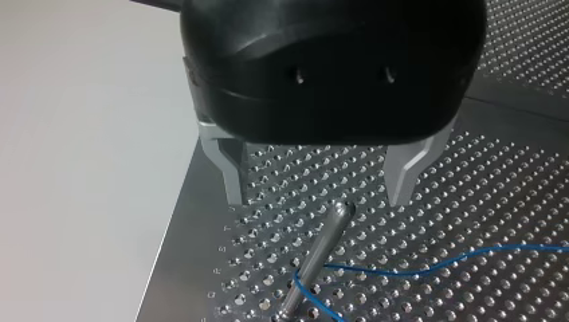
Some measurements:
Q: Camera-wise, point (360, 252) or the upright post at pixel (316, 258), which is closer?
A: the upright post at pixel (316, 258)
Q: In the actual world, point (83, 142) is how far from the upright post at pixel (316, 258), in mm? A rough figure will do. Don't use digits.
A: two hundred seventy millimetres
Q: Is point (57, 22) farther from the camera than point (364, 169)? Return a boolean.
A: true
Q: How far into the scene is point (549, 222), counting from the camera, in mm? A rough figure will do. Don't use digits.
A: four hundred thirty-eight millimetres
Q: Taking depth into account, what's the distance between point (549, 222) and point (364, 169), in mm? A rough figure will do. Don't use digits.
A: two hundred seven millimetres
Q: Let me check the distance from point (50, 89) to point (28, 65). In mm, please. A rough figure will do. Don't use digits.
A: forty-nine millimetres
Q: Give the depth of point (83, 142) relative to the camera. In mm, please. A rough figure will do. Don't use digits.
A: three hundred ninety-one millimetres
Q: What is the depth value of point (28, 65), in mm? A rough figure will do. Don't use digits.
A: four hundred forty-five millimetres
